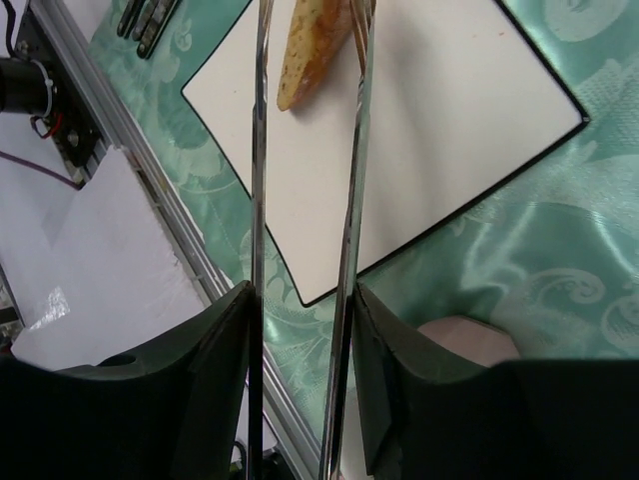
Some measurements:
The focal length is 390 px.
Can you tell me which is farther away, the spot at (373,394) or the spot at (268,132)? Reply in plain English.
The spot at (268,132).

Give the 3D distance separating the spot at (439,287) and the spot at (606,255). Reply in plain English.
Best guess: 0.093 m.

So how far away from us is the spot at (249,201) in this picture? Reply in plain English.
Its depth is about 0.342 m.

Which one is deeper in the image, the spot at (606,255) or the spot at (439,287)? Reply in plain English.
Probably the spot at (439,287).

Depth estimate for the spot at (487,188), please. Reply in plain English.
I'd estimate 0.221 m.

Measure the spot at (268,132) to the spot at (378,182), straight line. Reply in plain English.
Roughly 0.103 m.

